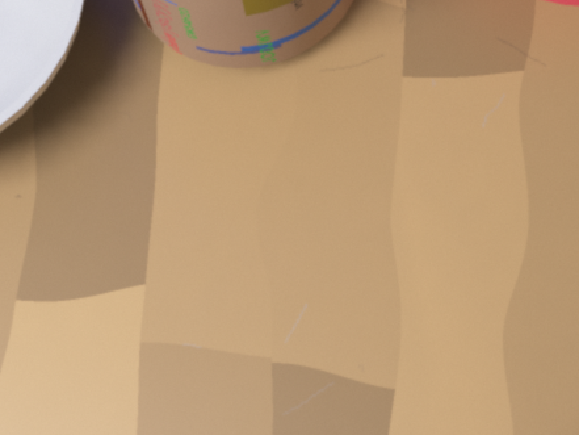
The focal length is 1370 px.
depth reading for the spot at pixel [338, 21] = 47.0 cm
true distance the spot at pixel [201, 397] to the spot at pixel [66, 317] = 5.3 cm
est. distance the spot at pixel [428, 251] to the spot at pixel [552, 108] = 6.6 cm
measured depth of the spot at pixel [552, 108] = 46.0 cm
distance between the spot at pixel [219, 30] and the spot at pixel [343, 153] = 5.8 cm
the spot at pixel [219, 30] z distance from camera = 44.3 cm
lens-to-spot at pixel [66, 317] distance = 44.9 cm
